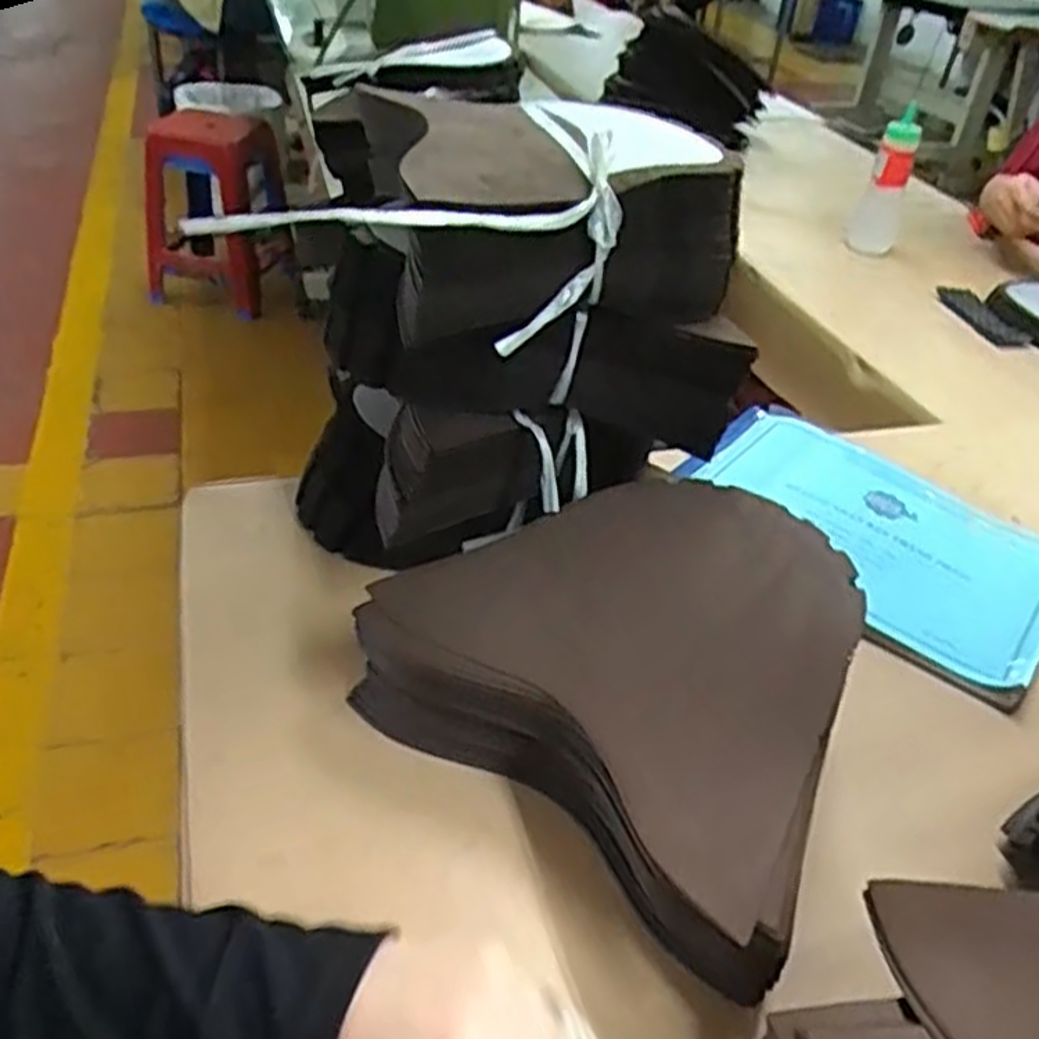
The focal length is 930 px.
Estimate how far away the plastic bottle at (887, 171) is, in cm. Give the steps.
Edges: (911, 101), (870, 255)
Real size ≈ 21.9 cm
Apparent size = √((911 − 870)² + (255 − 101)²) = 159 px
Distance from the camera = focal length × real size / apparent size = 930 × 21.9 / 159 = 128.1 cm
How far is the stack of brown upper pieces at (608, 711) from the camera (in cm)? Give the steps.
Edges: (354, 613), (790, 952)
Real size ≈ 31.1 cm
Apparent size = √((790 − 354)² + (952 − 613)²) = 552 px
Distance from the camera = focal length × real size / apparent size = 930 × 31.1 / 552 = 52.4 cm
